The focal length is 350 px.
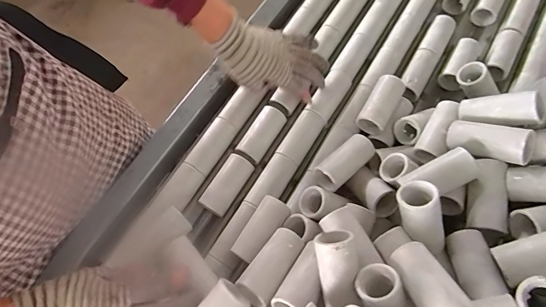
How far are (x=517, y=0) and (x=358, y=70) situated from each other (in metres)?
0.320

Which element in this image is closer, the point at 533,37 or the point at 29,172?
the point at 29,172

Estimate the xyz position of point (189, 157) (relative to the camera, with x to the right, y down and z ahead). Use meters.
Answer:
(-0.117, 0.006, 0.491)

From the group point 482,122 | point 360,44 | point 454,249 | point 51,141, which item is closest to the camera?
point 51,141

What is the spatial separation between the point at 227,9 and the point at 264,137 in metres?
0.179

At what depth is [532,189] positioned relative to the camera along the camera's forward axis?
38.4 centimetres

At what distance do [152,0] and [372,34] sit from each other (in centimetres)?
35.4

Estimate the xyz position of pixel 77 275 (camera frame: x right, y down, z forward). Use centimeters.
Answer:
(-19.7, 12.3, 35.3)

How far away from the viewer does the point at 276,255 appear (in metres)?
0.386

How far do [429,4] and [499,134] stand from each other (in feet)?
1.021

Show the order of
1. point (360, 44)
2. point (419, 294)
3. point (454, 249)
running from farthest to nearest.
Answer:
1. point (360, 44)
2. point (454, 249)
3. point (419, 294)

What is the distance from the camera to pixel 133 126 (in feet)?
1.638

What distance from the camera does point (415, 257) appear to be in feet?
1.061

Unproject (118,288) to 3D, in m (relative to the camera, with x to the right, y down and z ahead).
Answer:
(-0.156, 0.136, 0.353)

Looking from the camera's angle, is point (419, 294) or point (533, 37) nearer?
point (419, 294)

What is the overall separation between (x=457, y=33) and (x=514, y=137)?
31.1 centimetres

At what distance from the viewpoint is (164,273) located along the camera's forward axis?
0.374 meters

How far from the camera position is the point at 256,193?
470mm

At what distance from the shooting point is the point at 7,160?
29.2 cm

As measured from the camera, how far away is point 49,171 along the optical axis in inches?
13.15

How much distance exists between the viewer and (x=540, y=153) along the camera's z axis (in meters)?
0.404

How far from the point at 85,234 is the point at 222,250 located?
186mm
